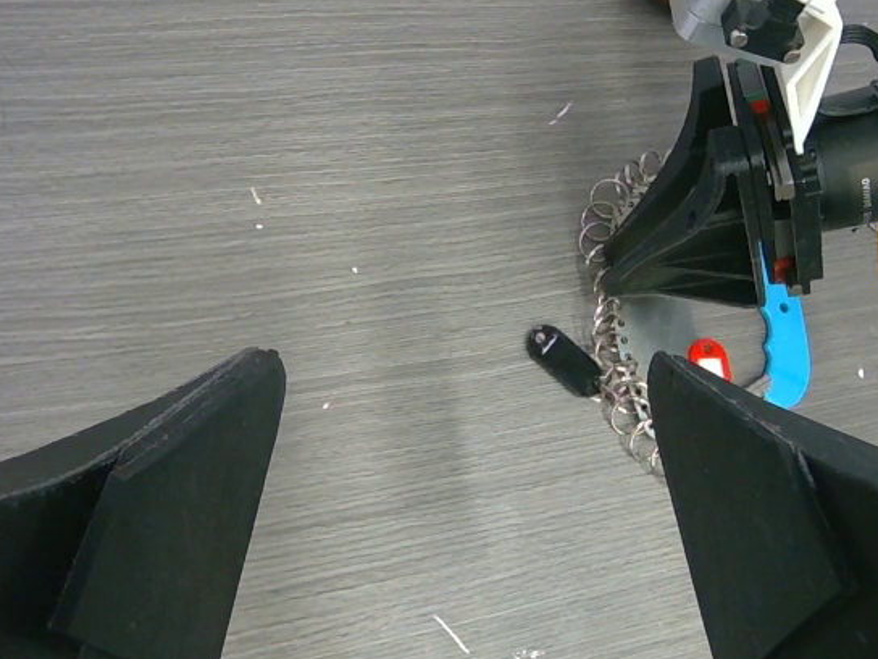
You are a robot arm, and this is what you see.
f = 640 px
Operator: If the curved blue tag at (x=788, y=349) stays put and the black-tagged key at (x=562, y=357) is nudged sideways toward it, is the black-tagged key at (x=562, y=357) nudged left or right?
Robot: right
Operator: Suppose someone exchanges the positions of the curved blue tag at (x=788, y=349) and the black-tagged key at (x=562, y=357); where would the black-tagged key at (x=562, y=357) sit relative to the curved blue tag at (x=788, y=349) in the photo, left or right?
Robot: right
